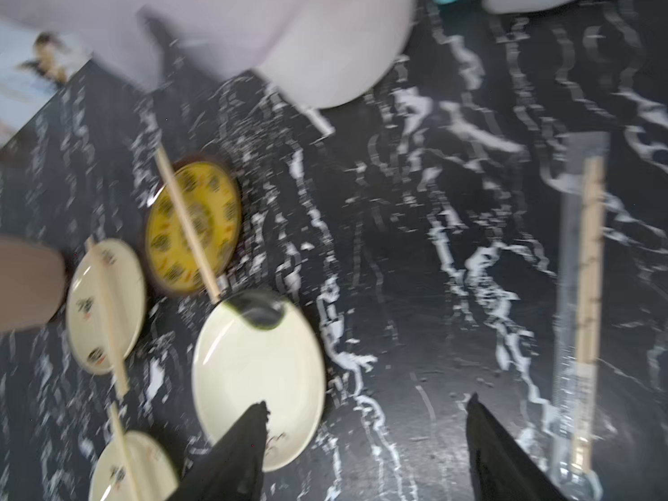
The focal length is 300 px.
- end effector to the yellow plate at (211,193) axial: 259 millimetres
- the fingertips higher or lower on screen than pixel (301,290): lower
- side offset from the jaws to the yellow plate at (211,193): left by 175 millimetres
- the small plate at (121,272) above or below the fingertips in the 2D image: above
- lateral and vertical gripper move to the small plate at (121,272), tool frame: left by 311 millimetres / down by 107 millimetres
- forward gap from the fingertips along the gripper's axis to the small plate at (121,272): 259 millimetres
